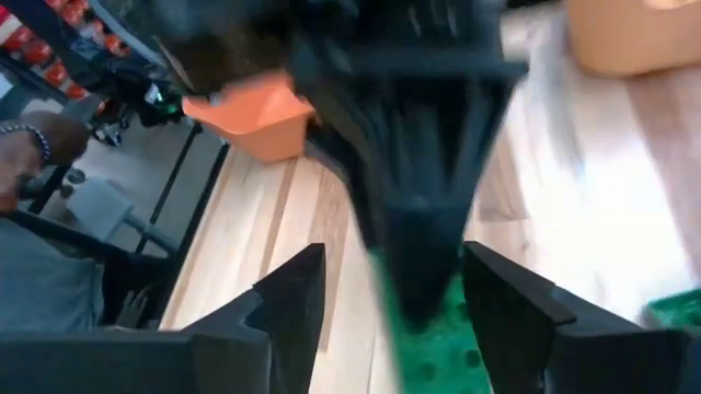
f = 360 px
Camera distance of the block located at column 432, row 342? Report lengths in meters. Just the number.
0.112

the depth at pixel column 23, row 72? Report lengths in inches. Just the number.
76.1

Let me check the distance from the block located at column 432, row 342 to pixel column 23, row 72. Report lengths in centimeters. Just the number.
270.8

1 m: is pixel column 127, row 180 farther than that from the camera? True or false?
True.

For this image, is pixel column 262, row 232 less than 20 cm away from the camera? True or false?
False.

